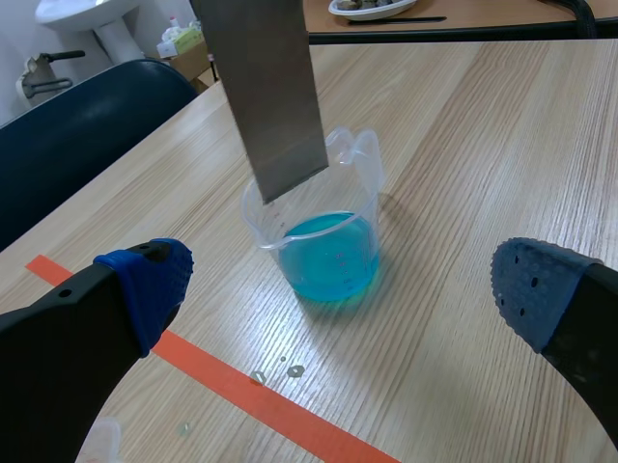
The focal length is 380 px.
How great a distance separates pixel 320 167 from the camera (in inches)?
8.58

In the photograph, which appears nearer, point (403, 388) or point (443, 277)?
point (403, 388)

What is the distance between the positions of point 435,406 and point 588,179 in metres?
0.23

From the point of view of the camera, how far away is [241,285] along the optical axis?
324 millimetres

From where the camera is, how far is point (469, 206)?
0.32 meters

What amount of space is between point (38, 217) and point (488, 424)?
59.6cm

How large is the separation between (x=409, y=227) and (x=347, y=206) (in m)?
0.06

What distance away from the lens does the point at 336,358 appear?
258mm

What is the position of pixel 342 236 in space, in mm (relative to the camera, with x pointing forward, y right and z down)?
(236, 19, -2)

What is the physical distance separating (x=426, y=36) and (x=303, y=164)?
0.50 metres

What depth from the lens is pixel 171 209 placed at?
428 millimetres

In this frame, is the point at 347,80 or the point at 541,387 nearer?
the point at 541,387

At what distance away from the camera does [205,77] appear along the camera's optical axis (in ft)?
6.30

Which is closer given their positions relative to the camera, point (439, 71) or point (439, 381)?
point (439, 381)

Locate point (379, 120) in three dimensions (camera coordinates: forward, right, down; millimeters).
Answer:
(447, 81, -141)

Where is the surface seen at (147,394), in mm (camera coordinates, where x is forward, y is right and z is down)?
(275, -120, 114)

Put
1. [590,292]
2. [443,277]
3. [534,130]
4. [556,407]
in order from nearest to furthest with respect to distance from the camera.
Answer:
[590,292]
[556,407]
[443,277]
[534,130]

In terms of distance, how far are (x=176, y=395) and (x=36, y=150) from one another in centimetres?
47.7

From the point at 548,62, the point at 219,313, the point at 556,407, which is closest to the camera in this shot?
the point at 556,407

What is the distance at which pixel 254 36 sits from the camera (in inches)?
5.83

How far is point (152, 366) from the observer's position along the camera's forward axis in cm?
29.1

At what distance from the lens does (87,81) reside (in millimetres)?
612

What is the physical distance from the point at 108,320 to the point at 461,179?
1.074ft
